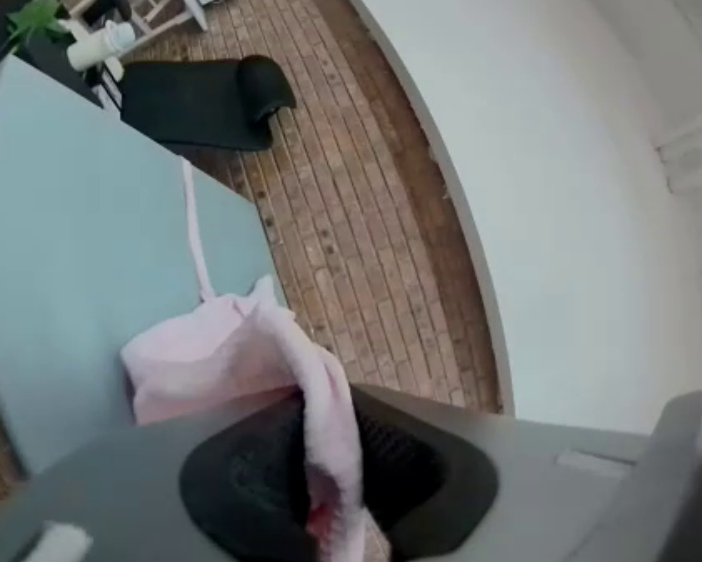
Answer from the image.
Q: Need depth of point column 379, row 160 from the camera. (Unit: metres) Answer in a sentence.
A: From the viewpoint of this photo, point column 379, row 160 is 0.854m away.
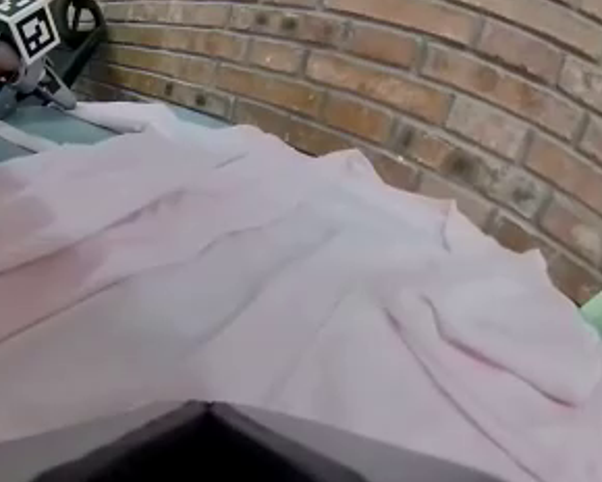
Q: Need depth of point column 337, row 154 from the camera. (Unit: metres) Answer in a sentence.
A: From the viewpoint of this photo, point column 337, row 154 is 0.482m away.
